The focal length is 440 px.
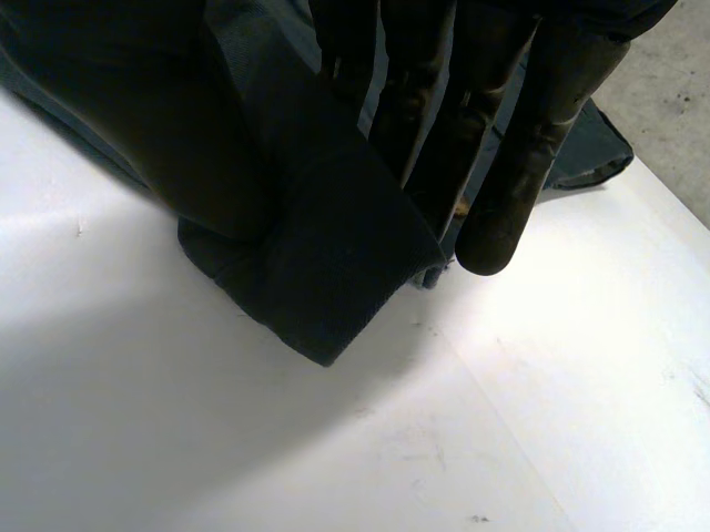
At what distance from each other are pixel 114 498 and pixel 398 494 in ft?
0.23

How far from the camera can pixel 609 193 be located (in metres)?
0.38

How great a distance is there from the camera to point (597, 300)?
242 millimetres

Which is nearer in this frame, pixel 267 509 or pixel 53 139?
pixel 267 509

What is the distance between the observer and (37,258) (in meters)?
0.10

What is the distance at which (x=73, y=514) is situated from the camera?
0.266 feet

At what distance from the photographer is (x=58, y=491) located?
0.269 feet

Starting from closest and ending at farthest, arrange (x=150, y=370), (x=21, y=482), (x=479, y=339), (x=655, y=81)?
(x=21, y=482)
(x=150, y=370)
(x=479, y=339)
(x=655, y=81)

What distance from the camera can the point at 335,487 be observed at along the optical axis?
0.11 metres

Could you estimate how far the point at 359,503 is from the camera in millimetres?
110

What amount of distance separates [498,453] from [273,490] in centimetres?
7.8

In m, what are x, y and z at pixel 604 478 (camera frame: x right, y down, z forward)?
(0.094, 0.081, 0.161)

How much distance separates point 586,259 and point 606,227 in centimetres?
7.5

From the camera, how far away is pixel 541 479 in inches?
5.72

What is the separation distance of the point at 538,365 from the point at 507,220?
93 millimetres

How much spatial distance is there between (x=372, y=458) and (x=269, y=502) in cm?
3.1

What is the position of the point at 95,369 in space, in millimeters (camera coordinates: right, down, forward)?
(-57, 24, 97)

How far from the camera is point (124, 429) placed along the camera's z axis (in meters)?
0.09

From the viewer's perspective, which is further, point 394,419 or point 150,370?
point 394,419

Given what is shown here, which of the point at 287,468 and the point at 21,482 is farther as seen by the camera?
the point at 287,468

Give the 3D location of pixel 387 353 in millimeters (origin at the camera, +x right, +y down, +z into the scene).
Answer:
(12, 30, 143)

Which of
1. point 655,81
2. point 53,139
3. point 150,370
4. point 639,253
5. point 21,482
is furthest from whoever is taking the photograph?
point 655,81
